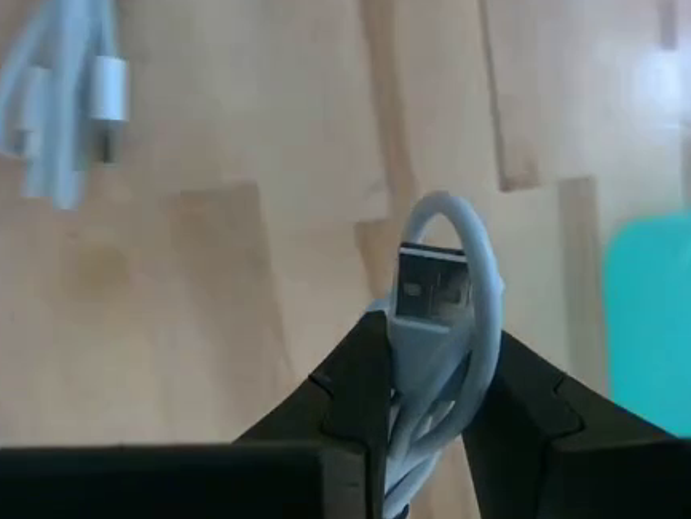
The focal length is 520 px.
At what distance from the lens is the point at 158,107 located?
0.16 metres

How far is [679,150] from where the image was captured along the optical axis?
209mm

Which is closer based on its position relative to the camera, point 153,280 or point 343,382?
point 343,382

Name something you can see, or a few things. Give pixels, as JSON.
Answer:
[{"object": "small pale-grey looped USB cable", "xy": [436, 312]}]

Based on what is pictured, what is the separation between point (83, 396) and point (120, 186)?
0.222 feet

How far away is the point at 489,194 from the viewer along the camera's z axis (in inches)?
7.53

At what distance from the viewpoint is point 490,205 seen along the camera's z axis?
19.2 centimetres

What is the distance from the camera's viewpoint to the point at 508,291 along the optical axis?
0.20 meters

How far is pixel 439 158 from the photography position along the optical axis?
0.18 meters

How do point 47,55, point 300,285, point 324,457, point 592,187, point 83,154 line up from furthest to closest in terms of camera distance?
1. point 592,187
2. point 300,285
3. point 83,154
4. point 47,55
5. point 324,457

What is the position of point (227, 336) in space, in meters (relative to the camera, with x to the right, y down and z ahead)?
(-0.039, 0.026, 0.177)

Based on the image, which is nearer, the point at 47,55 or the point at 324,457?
the point at 324,457

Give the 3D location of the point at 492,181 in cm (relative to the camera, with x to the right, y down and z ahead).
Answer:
(5.5, -2.9, 19.1)

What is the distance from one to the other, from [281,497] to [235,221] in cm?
14.1

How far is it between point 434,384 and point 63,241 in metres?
0.13

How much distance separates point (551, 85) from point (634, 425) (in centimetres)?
16.1

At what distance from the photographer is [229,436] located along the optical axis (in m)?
0.18

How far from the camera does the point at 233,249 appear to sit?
173 mm
